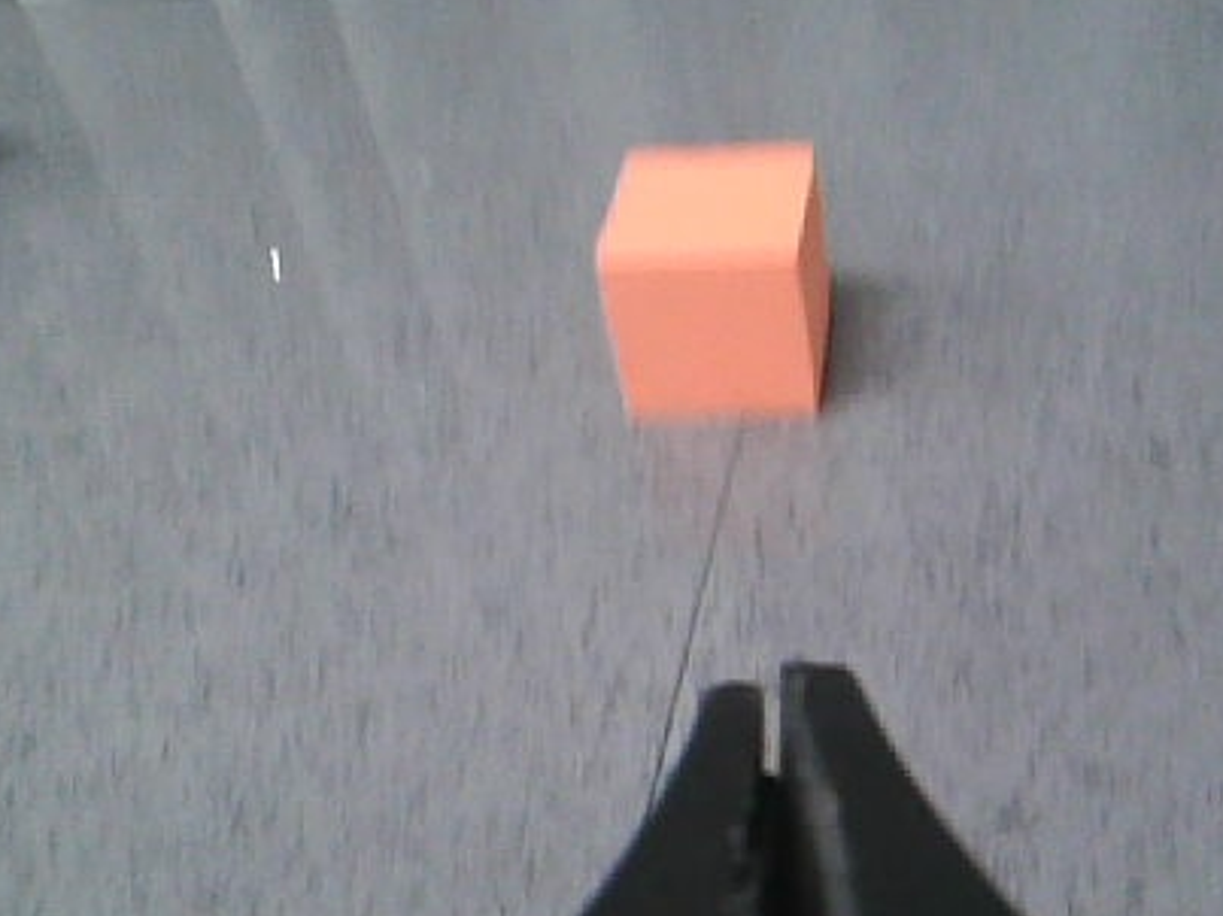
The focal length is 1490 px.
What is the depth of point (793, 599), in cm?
39.8
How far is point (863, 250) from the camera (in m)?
0.525
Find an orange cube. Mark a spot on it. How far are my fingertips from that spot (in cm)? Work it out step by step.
Where the fingertips would meet: pixel (793, 787), depth ≈ 11.7 cm
Orange cube: pixel (714, 274), depth ≈ 42.7 cm
Forward = object depth - fingertip depth = 42.7 - 11.7 = 31.0 cm
Right of the fingertips ≈ -1.5 cm
Down from the fingertips ≈ -6.1 cm
Distance = √(forward² + right² + down²) = √(31.0² + (-1.5)² + (-6.1)²) = 31.6 cm
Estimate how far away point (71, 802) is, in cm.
37.1
